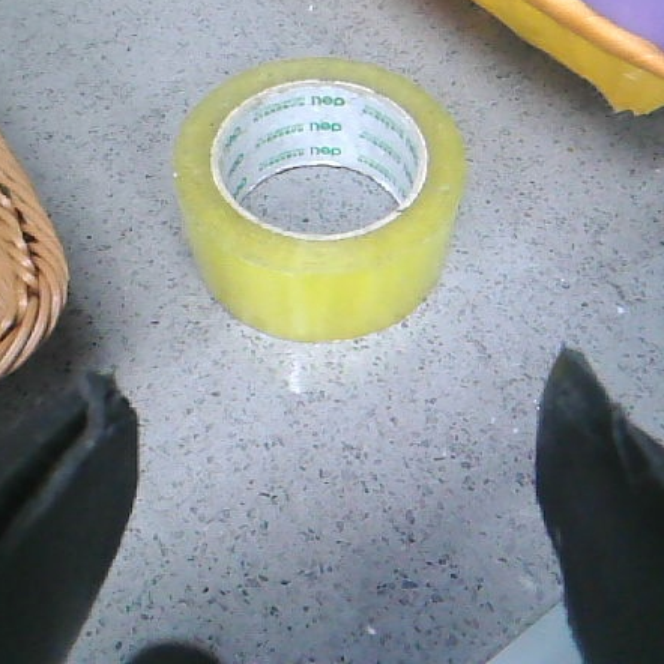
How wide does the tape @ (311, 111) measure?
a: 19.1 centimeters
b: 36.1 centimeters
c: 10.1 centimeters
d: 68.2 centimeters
c

